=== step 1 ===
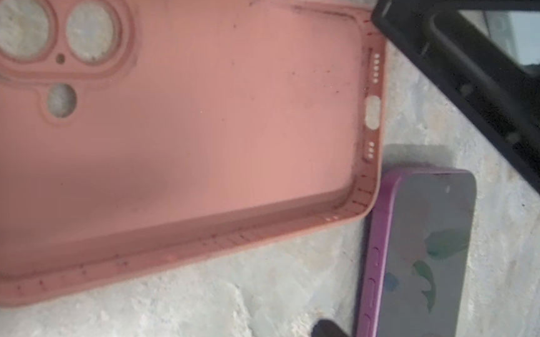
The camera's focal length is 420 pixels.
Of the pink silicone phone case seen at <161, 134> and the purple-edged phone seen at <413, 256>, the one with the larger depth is the purple-edged phone.
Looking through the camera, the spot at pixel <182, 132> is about 12.3 cm away.
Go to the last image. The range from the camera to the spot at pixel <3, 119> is 8.4 cm.
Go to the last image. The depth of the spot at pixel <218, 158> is 13.5 cm.
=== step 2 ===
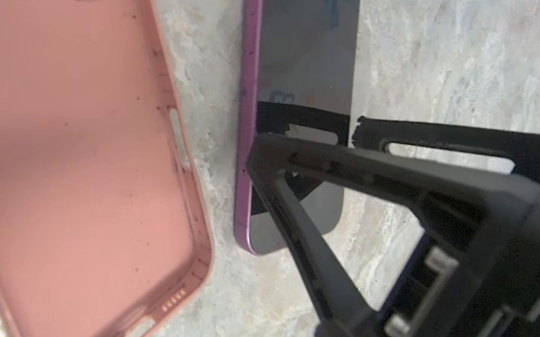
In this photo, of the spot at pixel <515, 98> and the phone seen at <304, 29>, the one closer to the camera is the phone seen at <304, 29>.
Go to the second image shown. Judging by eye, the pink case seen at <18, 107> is 10.4 cm from the camera.
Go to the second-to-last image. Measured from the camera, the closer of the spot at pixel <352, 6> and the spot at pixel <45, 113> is the spot at pixel <45, 113>.
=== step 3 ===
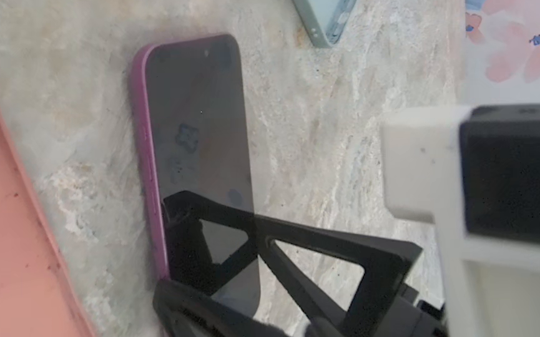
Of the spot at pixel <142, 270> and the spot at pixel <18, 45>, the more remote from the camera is the spot at pixel <142, 270>.
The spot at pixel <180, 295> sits 18.0 cm from the camera.
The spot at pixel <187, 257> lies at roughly 20.4 cm from the camera.
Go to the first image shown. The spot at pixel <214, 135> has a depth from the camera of 13.2 cm.
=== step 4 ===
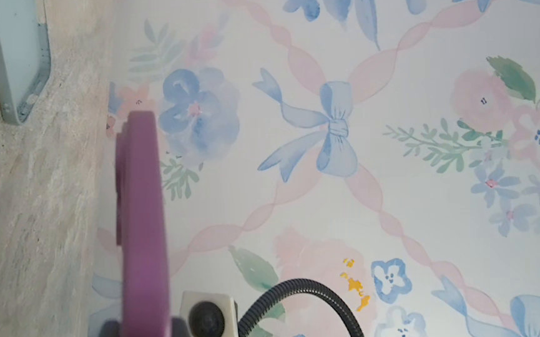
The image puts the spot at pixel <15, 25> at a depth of 23.7 cm.
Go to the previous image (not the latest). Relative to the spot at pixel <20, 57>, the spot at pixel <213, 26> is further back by 8.5 cm.
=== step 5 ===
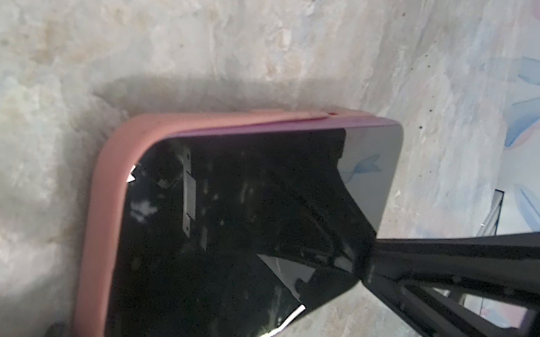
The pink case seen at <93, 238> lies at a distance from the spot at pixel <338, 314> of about 19.1 cm.
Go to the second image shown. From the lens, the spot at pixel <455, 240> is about 11.9 cm away.
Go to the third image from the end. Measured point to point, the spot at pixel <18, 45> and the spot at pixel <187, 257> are 11.9 cm apart.
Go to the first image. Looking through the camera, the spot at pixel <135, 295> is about 12.1 cm away.
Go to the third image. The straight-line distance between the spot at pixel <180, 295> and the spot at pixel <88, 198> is 5.4 cm.
